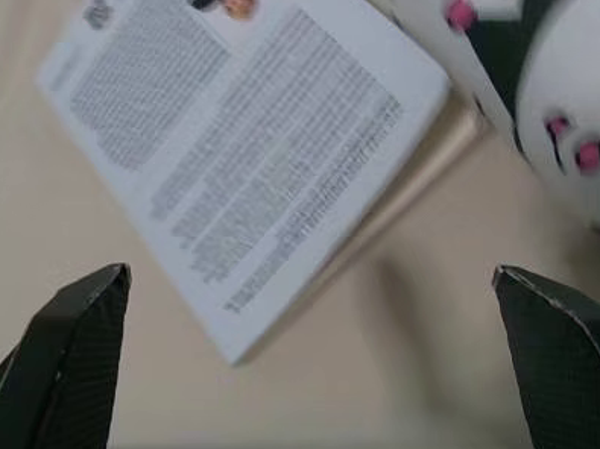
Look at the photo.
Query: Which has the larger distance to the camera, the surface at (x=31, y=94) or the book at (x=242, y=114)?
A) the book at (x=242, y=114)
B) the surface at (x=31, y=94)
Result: B) the surface at (x=31, y=94)
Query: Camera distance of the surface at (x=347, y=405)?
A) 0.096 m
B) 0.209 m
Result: B) 0.209 m
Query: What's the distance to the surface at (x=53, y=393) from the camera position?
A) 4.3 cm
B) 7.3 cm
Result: B) 7.3 cm
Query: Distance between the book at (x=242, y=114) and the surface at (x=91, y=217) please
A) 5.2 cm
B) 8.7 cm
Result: B) 8.7 cm
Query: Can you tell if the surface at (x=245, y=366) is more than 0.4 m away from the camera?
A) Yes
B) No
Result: B) No
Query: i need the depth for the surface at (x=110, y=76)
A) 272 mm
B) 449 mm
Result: A) 272 mm
